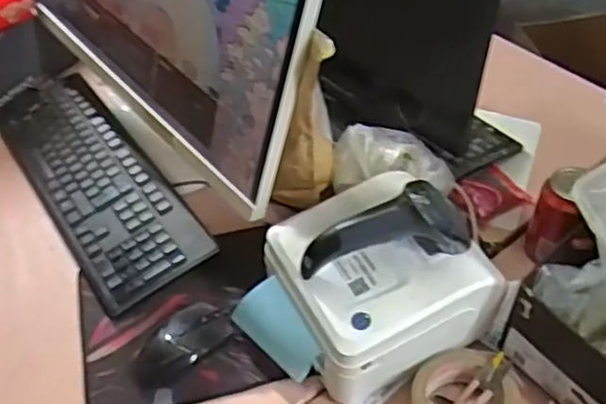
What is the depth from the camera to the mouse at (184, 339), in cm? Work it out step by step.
Edge pixels: (136, 379), (233, 305)
Physical size parallel to the image plane ≈ 13.3 cm
Size in the image = √((233 - 136)² + (379 - 305)²) = 122 px
Focal length ≈ 660 px
Depth = focal length · physical size / size in the image = 660 · 13.3 / 122 = 72.0 cm
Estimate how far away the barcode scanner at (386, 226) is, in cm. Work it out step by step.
Edge pixels: (301, 264), (471, 235)
Physical size parallel to the image plane ≈ 16.4 cm
Size in the image = √((471 - 301)² + (264 - 235)²) = 172 px
Depth = focal length · physical size / size in the image = 660 · 16.4 / 172 = 62.9 cm
